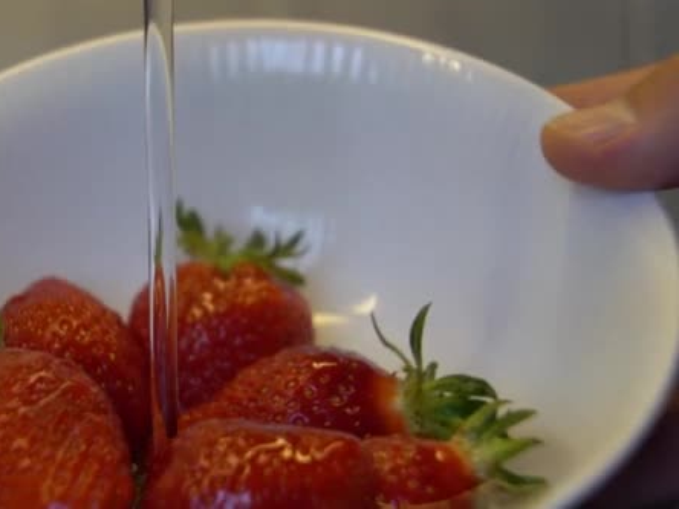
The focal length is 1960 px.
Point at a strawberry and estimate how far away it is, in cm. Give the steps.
Pixel: (347, 393)
Endpoints: (182, 414), (494, 393)
Size in pixels = √((494 - 182)² + (414 - 393)²) = 313 px
Real size ≈ 4.6 cm
Distance from the camera = focal length · real size / size in pixels = 1960 · 4.6 / 313 = 28.8 cm
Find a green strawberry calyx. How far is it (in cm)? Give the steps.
Pixel: (433, 390)
Endpoints: (373, 314), (459, 427)
Size in pixels = √((459 - 373)² + (427 - 314)²) = 142 px
Real size ≈ 2.1 cm
Distance from the camera = focal length · real size / size in pixels = 1960 · 2.1 / 142 = 29.0 cm
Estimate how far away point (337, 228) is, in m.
0.35
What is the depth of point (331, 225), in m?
0.35
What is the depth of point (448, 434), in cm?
28.4
